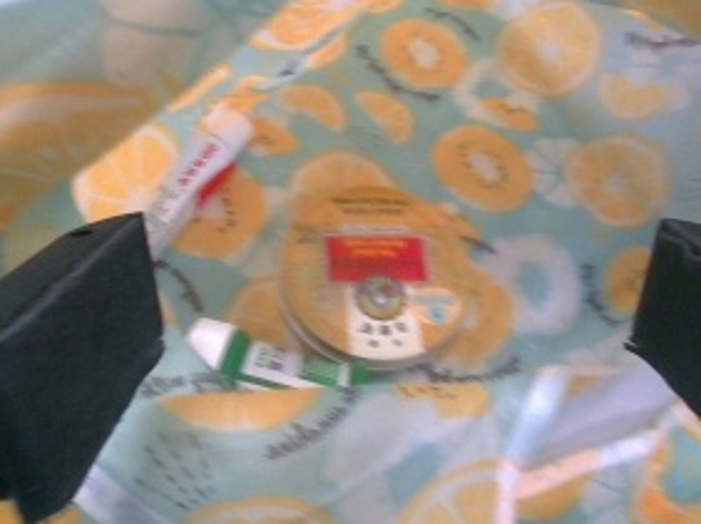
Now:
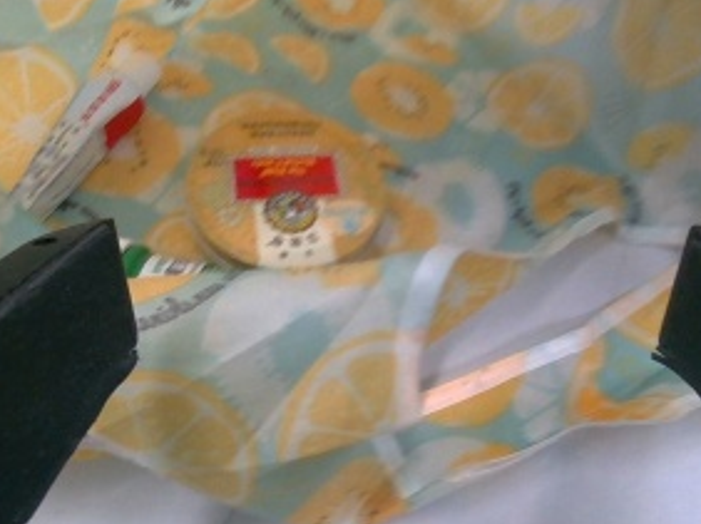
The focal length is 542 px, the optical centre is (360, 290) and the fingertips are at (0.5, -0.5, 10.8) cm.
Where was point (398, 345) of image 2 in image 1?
[501, 474]
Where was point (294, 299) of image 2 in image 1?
[410, 427]
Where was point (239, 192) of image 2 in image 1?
[332, 273]
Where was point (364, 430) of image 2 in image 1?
out of view
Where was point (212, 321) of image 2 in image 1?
[336, 451]
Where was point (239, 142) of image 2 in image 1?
[332, 218]
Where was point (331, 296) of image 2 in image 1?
[445, 426]
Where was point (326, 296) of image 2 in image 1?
[440, 425]
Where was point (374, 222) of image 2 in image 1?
[459, 312]
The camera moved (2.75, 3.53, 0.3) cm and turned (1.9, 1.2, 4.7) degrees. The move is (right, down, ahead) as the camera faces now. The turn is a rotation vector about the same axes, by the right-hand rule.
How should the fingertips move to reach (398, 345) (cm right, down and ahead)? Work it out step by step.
Same point in image 1: (501, 474)
Lens distortion: small
With the camera's turn undone = (501, 474) rotated by (-1.9, -1.2, -4.7) degrees = (506, 481)
Shift in y = 481 - 345 = 136 px
Pixels from centre = 481 - 290 = 191 px
Depth = (focal length * move down - pixels from centre * move ahead) / shift = (542 * 3.53 - 191 * 0.3) / 136 = (1913.26 - 57.3) / 136 = 1855.96 / 136 = 13.6 cm
Right of the camera = (x - centre x) * depth / focal length = (398 - 360) * 13.6 / 542 = 1.0 cm
Down from the camera = (y - centre y) * depth / focal length = (345 - 290) * 13.6 / 542 = 1.4 cm
Offset = (right, down, depth) - fingertips = (1.0, 1.4, 13.6) - (0.5, -0.5, 10.8) = (0.5, 1.9, 2.8) cm
If I closed now, would that point be between the fingertips? no
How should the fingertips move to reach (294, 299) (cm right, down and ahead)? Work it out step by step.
Same point in image 1: (410, 427)
Lens distortion: small
With the camera's turn undone = (410, 427) rotated by (-1.9, -1.2, -4.7) degrees = (411, 442)
Shift in y = 442 - 299 = 143 px
Pixels from centre = 442 - 290 = 152 px
Depth = (focal length * move down - pixels from centre * move ahead) / shift = (542 * 3.53 - 152 * 0.3) / 143 = (1913.26 - 45.6) / 143 = 1867.66 / 143 = 13.1 cm
Right of the camera = (x - centre x) * depth / focal length = (294 - 360) * 13.1 / 542 = -1.6 cm
Down from the camera = (y - centre y) * depth / focal length = (299 - 290) * 13.1 / 542 = 0.2 cm
Offset = (right, down, depth) - fingertips = (-1.6, 0.2, 13.1) - (0.5, -0.5, 10.8) = (-2.1, 0.7, 2.3) cm
If I closed now, would that point be between the fingertips? no
